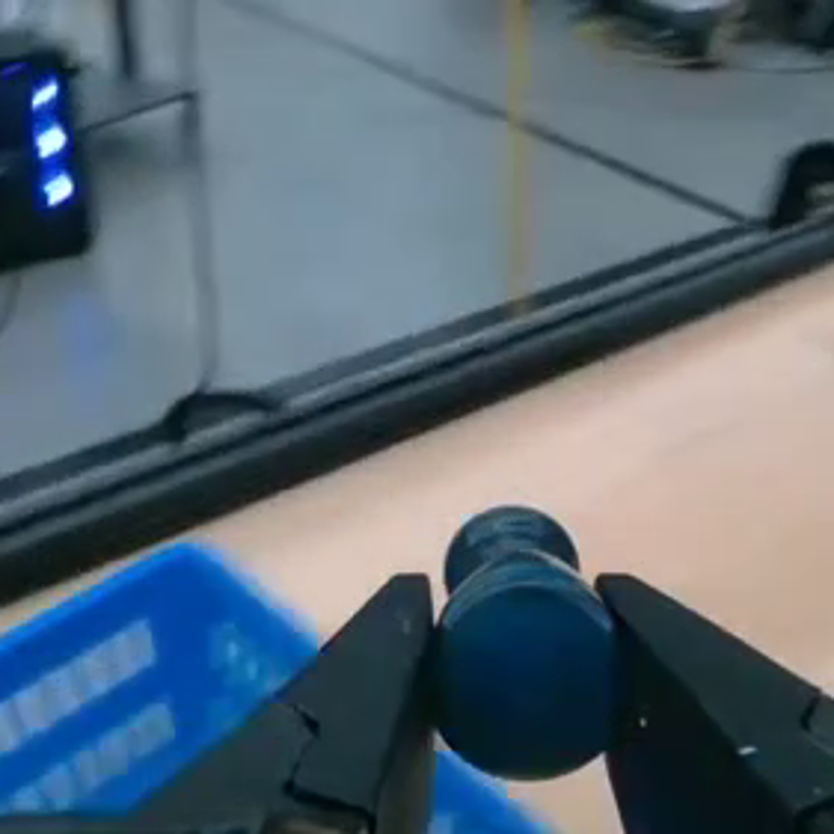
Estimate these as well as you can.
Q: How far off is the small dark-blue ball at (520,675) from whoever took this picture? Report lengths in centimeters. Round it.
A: The z-distance from the camera to the small dark-blue ball at (520,675) is 9 centimeters.
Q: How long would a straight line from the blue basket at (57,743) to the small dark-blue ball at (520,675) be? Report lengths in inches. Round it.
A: Measured in 3D, the distance from the blue basket at (57,743) to the small dark-blue ball at (520,675) is 7 inches.
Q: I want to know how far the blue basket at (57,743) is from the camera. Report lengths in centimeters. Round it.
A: The blue basket at (57,743) sits 22 centimeters from the camera.
